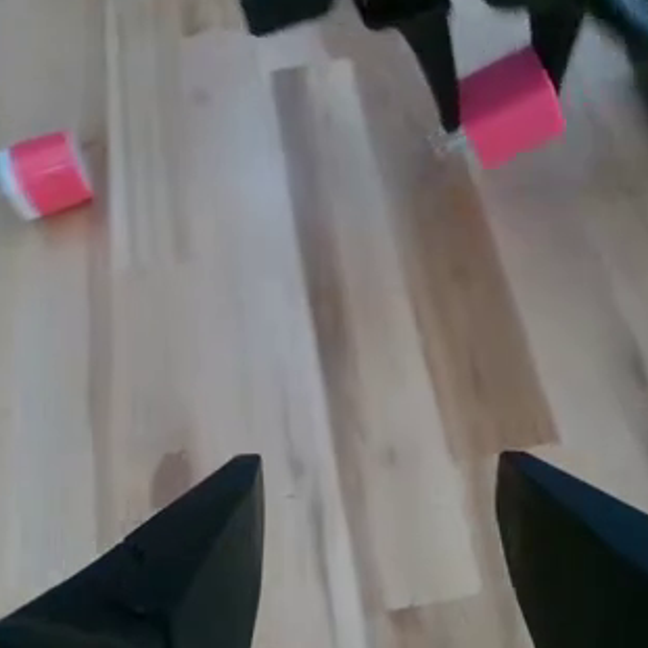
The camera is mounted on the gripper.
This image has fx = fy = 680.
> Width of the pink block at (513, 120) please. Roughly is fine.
Roughly 4 centimeters.
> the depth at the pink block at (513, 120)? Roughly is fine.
It's 28 centimeters away.
